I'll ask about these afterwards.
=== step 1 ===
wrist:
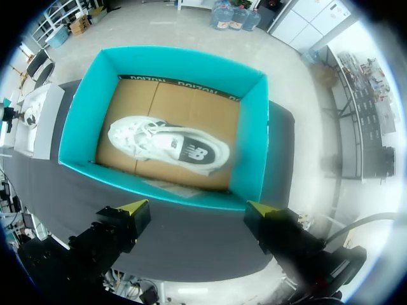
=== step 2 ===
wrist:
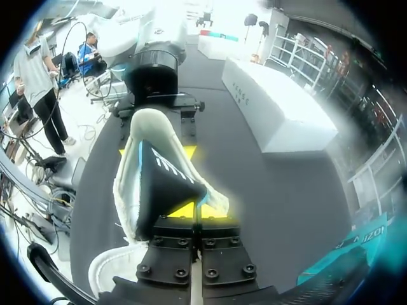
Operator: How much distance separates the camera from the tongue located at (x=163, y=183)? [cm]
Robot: 10.5 cm.
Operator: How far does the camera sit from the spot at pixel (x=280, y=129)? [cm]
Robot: 21.9 cm.
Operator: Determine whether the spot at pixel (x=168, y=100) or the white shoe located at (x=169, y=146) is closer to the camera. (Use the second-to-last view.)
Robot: The white shoe located at (x=169, y=146).
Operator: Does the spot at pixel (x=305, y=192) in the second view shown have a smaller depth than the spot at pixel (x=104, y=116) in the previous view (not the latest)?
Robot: Yep.
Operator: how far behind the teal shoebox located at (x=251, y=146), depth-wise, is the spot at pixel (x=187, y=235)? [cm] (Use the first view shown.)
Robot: 5.7 cm.
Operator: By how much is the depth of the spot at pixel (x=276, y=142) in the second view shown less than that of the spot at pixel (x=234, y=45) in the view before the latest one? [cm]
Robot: 15.0 cm.
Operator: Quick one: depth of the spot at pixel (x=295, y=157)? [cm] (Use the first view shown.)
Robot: 40.6 cm.
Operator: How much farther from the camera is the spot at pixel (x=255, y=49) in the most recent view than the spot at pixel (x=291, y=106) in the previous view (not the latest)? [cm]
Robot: 262.0 cm.
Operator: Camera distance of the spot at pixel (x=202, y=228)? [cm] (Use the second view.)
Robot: 7.5 cm.
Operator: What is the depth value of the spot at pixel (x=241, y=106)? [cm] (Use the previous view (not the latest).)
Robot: 36.4 cm.
